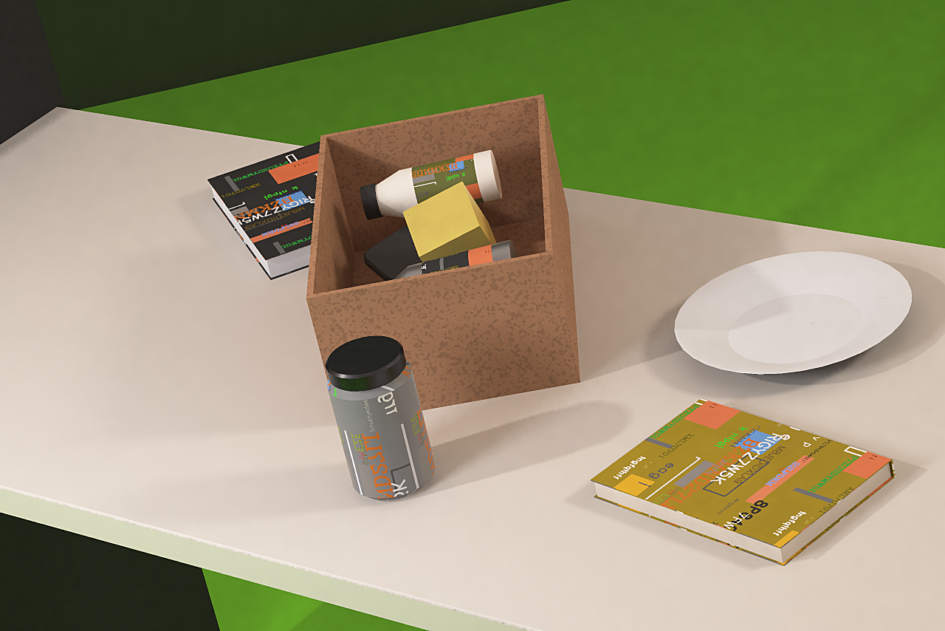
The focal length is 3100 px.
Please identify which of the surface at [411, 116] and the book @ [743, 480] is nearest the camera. the book @ [743, 480]
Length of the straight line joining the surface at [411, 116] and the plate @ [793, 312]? 2.37 m
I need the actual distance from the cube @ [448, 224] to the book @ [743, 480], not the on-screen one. 0.39 m
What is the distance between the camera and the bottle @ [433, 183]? 2.66 m
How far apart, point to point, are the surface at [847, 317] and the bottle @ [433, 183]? 0.39 m
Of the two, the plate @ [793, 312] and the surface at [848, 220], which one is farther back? the surface at [848, 220]
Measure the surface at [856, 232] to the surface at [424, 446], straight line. 1.93 m
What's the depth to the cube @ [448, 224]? 2.56 m
